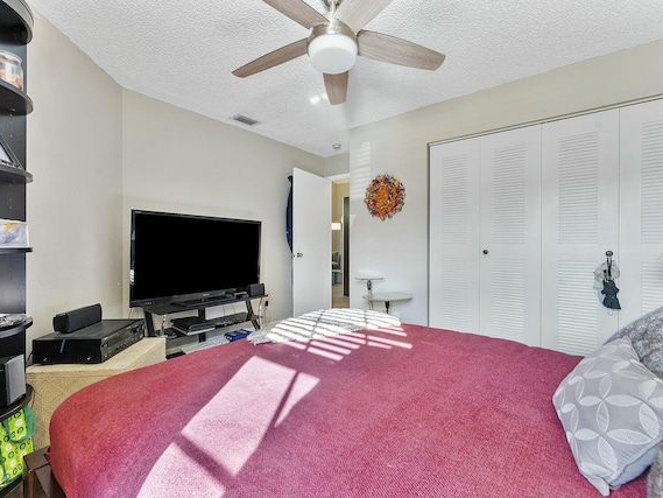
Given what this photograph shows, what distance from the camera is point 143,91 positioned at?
292 centimetres

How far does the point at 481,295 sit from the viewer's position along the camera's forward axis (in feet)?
9.50

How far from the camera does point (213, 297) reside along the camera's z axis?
3246 mm

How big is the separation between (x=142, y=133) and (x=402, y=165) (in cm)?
251

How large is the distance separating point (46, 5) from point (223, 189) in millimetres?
1943

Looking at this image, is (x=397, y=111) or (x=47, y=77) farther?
(x=397, y=111)

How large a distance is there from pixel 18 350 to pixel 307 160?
12.3ft

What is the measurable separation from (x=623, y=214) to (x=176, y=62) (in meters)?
3.42

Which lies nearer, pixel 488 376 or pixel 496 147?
pixel 488 376

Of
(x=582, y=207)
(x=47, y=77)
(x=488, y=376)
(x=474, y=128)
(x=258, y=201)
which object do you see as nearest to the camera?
(x=488, y=376)

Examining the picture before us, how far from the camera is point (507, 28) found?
6.87ft

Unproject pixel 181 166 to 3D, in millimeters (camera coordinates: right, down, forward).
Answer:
(-1494, -823, 3260)

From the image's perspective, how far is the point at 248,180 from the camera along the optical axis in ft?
12.8

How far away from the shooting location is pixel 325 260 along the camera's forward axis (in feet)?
14.9

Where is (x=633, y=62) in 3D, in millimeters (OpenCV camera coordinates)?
(2106, -1301, 2283)

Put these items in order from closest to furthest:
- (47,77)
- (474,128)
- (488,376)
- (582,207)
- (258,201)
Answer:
1. (488,376)
2. (47,77)
3. (582,207)
4. (474,128)
5. (258,201)

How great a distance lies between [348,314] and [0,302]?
179cm

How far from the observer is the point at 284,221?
4345mm

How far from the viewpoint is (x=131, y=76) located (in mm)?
2655

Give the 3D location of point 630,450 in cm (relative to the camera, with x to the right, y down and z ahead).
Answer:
(60, 40, 65)

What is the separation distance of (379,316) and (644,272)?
6.12 ft

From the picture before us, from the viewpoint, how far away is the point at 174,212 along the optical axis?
3.12 metres
